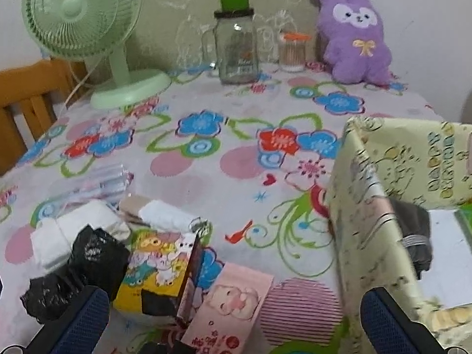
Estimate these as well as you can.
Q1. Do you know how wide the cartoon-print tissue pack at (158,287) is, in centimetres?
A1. 5.2 cm

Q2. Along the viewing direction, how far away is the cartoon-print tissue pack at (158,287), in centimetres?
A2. 20.1 cm

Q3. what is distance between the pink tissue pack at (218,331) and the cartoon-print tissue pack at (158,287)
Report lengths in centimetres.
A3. 5.2 cm

